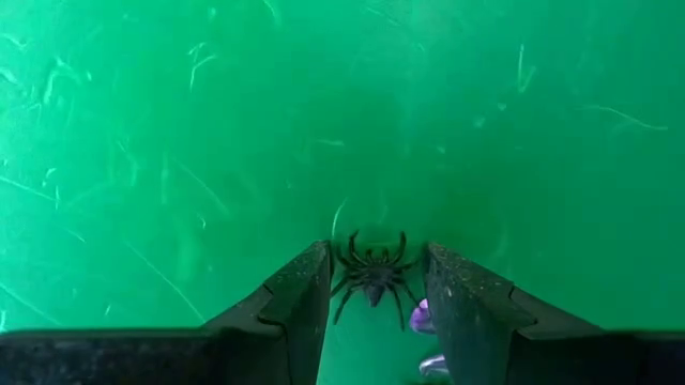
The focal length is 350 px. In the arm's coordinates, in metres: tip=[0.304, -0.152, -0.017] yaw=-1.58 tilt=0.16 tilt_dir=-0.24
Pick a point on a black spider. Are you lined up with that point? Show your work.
Black spider: pixel (373, 275)
Going straight down, the gripper lands at: (377, 256)
Offset right in the image ≈ -0.002 m
Offset up in the image ≈ -0.004 m
Image right, in the arm's axes = (cos(yaw), sin(yaw)) = (cos(-1.58), sin(-1.58)) = (-0.009, -1.000)
Image up, in the arm's axes = (-sin(yaw), cos(yaw)) = (1.000, -0.009)
Move = offset right × image right + offset up × image up = -0.002 × (-0.009, -1.000) + (-0.004) × (1.000, -0.009) = (-0.004, 0.002) m
Target = tip + move = (0.304, -0.152) + (-0.004, 0.002) = (0.300, -0.150) m
Distance to move = √((-0.004)² + 0.002²) = 0.004 m
Lined up (within 0.02 m)? 0.004 < 0.02, so yes
